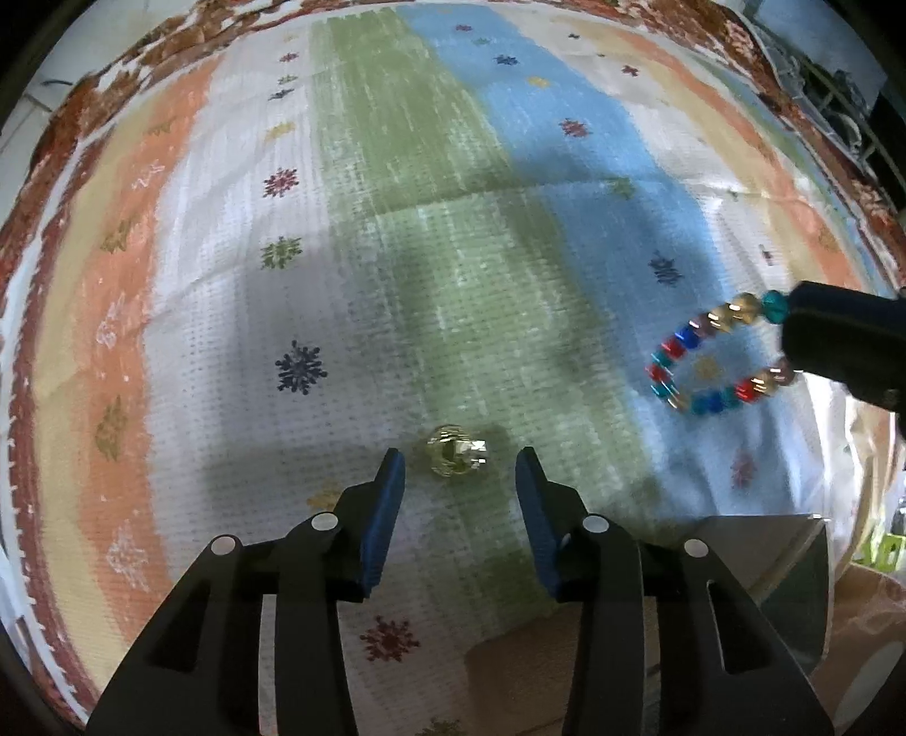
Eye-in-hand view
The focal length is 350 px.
is the small gold charm at [454, 453] thinner than 0.01 meters across No
Where along the depth axis is the small gold charm at [454, 453], counting from the camera? Roughly is fine. Reply in plain English. The small gold charm at [454, 453] sits about 0.13 meters away.
